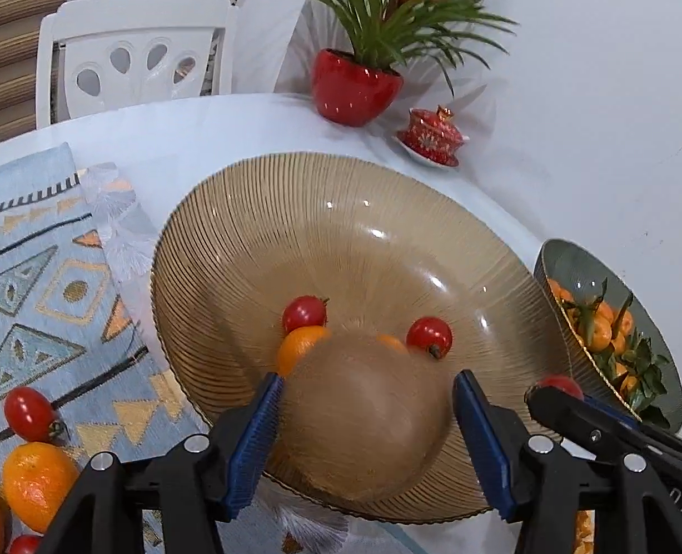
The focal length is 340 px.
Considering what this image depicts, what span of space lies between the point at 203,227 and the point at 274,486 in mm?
148

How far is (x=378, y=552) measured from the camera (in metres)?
0.128

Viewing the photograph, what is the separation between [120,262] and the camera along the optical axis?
195 mm

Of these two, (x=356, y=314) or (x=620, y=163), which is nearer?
(x=356, y=314)

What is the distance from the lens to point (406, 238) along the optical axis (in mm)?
293

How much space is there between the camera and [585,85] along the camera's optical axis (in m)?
0.370

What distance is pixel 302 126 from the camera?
48.5cm

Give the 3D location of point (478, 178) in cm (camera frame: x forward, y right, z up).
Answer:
(55.8, 24.2, 17.8)

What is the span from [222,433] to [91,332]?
0.137 m

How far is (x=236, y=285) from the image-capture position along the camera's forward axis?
0.716 feet

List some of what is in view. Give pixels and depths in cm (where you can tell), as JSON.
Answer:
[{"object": "brown fruit", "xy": [362, 425], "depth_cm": 8.5}, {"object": "woven cloth mat", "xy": [6, 292]}]

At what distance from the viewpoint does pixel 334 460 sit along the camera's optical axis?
0.282 ft

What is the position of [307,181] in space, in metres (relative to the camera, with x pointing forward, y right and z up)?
(0.259, -0.026, 0.074)

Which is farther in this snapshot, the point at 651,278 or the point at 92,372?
the point at 651,278

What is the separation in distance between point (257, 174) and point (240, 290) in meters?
0.080

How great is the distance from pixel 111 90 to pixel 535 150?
69.7 cm

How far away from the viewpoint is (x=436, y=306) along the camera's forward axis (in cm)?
27.7

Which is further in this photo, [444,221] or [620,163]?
[620,163]
